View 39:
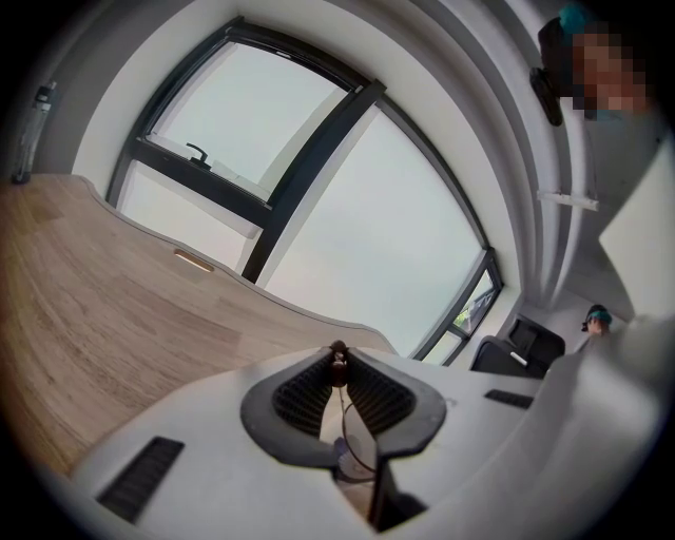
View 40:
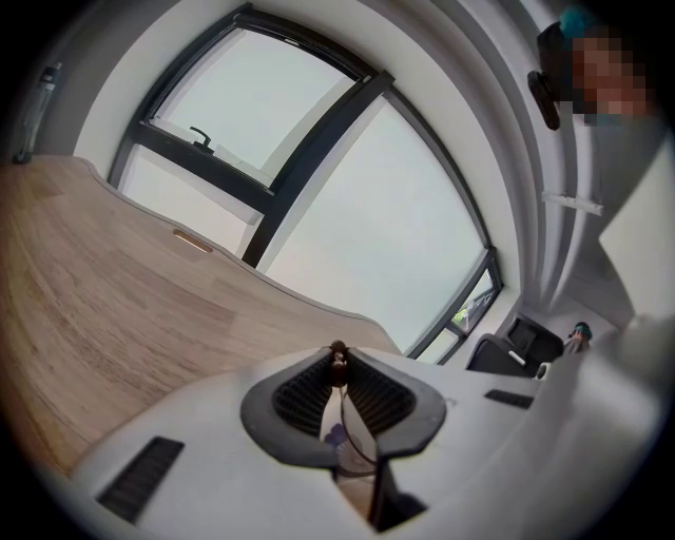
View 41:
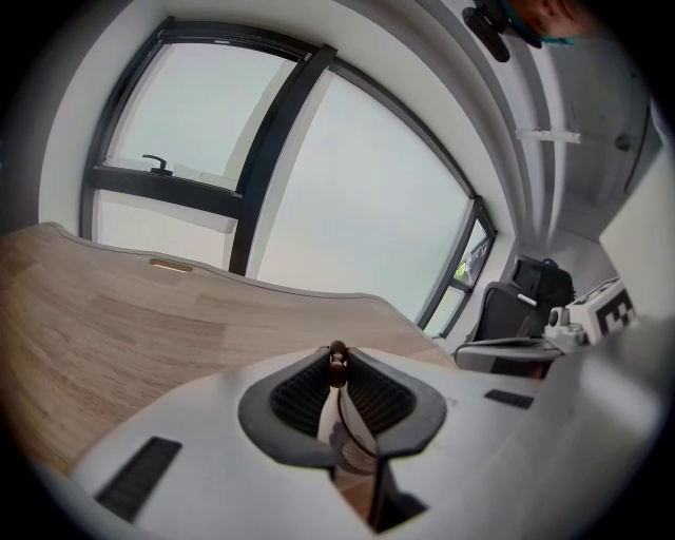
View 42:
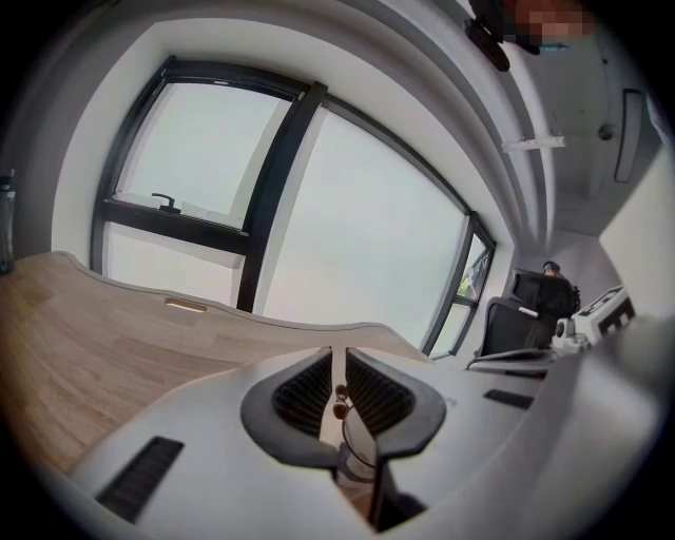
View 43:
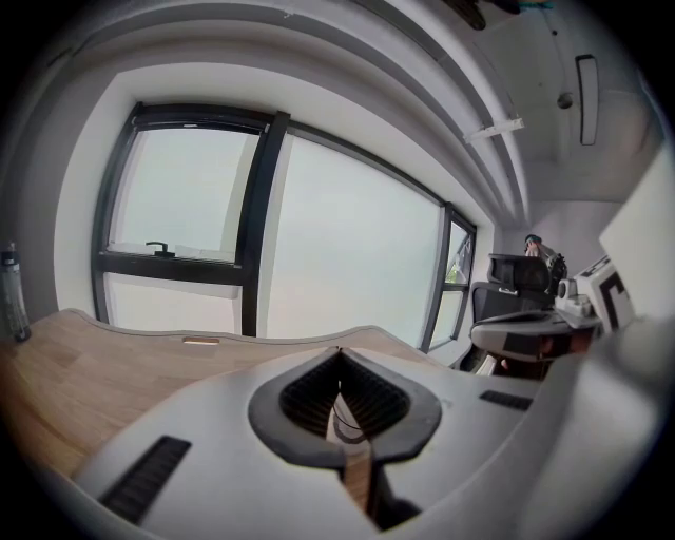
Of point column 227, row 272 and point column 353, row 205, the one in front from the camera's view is point column 227, row 272.
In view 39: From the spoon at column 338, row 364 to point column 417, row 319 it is 141 cm.
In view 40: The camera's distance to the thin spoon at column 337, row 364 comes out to 9 cm.
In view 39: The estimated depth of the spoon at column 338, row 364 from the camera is 9 cm.
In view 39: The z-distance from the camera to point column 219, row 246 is 66 cm.
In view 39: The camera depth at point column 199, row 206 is 57 cm.
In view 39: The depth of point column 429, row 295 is 122 cm.
